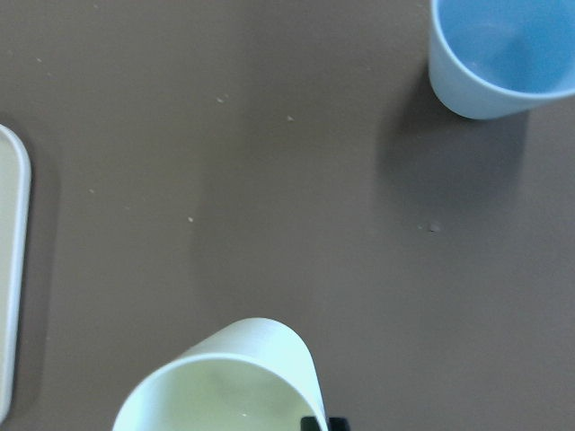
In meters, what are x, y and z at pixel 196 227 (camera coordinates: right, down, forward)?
(-0.059, 0.009, 0.266)

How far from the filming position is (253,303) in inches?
10.21

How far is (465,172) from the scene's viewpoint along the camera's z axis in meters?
0.24

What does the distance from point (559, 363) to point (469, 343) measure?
4.8 cm

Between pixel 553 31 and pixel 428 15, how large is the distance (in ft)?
0.22

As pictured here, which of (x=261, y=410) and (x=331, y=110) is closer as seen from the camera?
(x=261, y=410)

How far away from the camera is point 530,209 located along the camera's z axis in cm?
23.1

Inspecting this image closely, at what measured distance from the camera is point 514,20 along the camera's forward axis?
22.8cm

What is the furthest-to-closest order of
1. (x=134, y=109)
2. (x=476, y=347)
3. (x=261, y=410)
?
1. (x=134, y=109)
2. (x=476, y=347)
3. (x=261, y=410)

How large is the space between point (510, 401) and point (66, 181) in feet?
1.01

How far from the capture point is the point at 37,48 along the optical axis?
0.936 feet

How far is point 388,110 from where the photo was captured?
0.24m

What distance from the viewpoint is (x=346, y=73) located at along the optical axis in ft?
0.81

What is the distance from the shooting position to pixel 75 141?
0.28 m

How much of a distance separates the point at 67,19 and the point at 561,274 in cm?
34.7

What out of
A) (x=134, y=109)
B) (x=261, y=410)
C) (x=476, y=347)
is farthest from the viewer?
(x=134, y=109)

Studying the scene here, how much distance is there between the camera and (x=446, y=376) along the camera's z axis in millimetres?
239

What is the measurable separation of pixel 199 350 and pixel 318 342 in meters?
0.10

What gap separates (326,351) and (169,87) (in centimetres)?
19.4

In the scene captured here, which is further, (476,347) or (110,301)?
(110,301)

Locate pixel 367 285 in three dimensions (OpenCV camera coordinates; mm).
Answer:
(47, 42, 247)

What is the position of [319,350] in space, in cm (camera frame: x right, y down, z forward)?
(1.9, 8.3, 25.2)

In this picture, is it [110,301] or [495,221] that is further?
[110,301]
